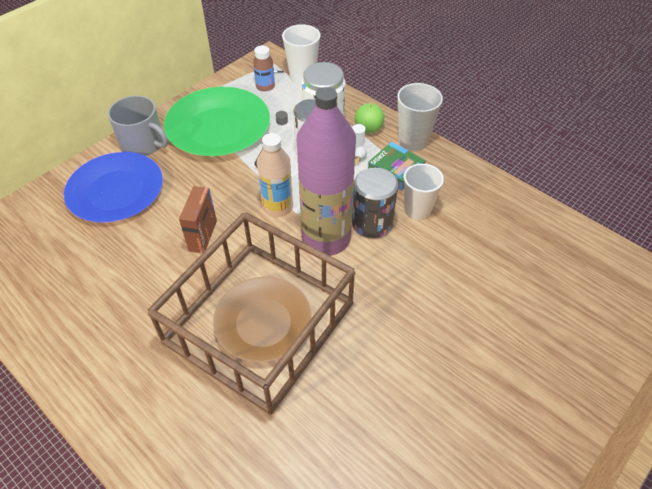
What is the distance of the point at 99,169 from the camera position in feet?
3.707

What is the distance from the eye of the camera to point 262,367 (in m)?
0.883

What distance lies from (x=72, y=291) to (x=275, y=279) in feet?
1.111

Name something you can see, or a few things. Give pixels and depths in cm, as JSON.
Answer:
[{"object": "box", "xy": [198, 219], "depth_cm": 95.8}, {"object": "plate", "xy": [261, 318], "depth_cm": 93.1}]

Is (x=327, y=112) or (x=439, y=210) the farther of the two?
(x=439, y=210)

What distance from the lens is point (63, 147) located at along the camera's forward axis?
4.790 ft

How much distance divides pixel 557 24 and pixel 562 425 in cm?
224.9

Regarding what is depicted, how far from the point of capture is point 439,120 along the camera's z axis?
218.5cm

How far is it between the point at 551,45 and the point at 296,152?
1.819 meters

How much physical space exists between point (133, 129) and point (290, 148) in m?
0.304

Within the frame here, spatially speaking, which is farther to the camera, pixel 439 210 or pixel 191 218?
pixel 439 210

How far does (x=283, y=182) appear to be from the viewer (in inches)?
39.50

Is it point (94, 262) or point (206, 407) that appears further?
point (94, 262)

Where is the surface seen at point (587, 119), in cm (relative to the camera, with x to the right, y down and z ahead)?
(98.1, -47.0, 218.8)

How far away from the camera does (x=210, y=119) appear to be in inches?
48.34

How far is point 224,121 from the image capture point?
1225 millimetres

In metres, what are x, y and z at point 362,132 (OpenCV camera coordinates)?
(0.072, -0.221, 1.150)

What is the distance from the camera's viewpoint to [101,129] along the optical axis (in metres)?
1.517
